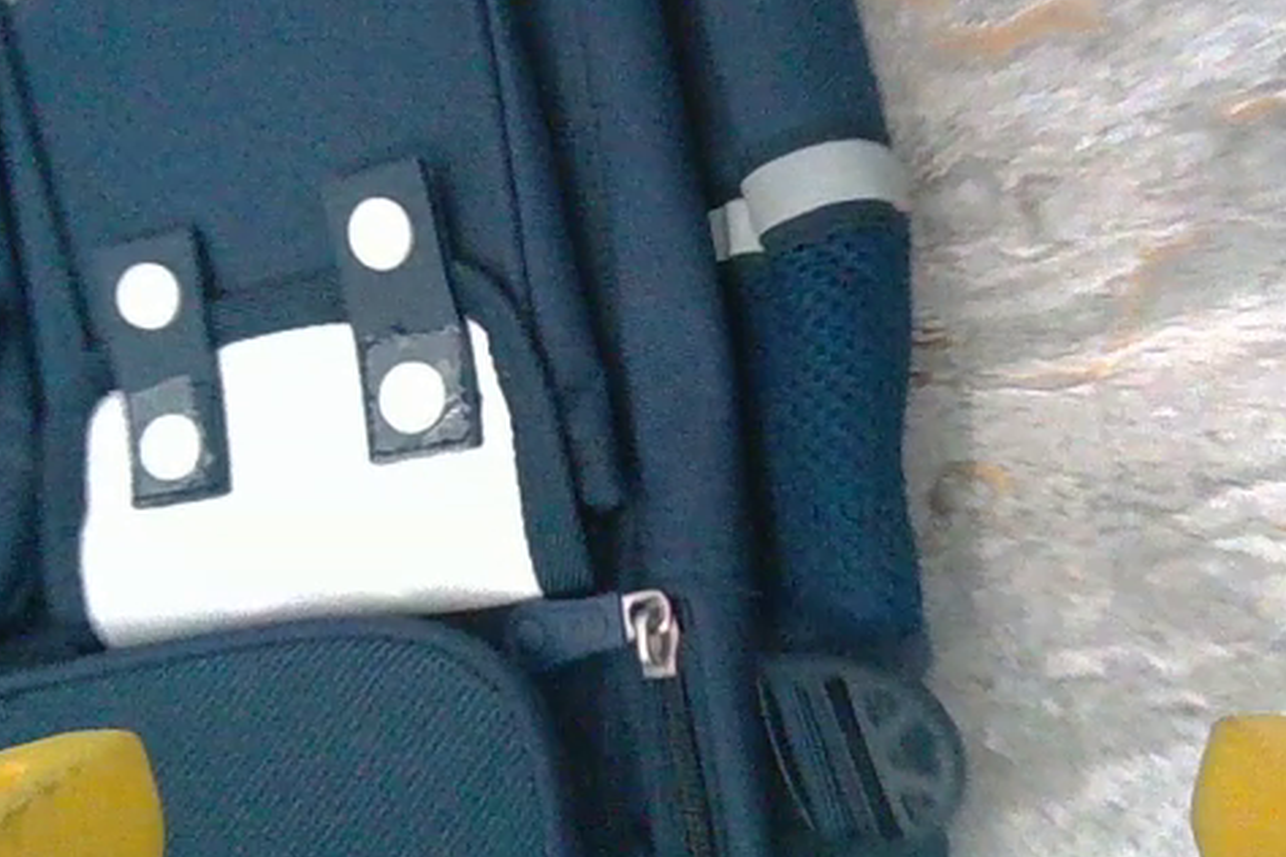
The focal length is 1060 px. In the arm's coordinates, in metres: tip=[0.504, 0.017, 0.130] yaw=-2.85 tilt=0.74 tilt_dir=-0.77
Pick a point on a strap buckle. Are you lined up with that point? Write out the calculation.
Strap buckle: pixel (866, 749)
Where the gripper would land if it went straight down: (880, 689)
Offset right in the image ≈ -0.003 m
Offset up in the image ≈ -0.010 m
Image right, in the arm's axes = (cos(yaw), sin(yaw)) = (cos(-2.85), sin(-2.85)) = (-0.958, -0.287)
Image up, in the arm's axes = (-sin(yaw), cos(yaw)) = (0.287, -0.958)
Move = offset right × image right + offset up × image up = -0.003 × (-0.958, -0.287) + (-0.010) × (0.287, -0.958) = (0.000, 0.010) m
Goal = tip + move = (0.504, 0.017) + (0.000, 0.010) = (0.504, 0.027) m
Length of the move = √(0.000² + 0.010²) = 0.010 m
Lined up (within 0.02 m)? 0.010 < 0.02, so yes
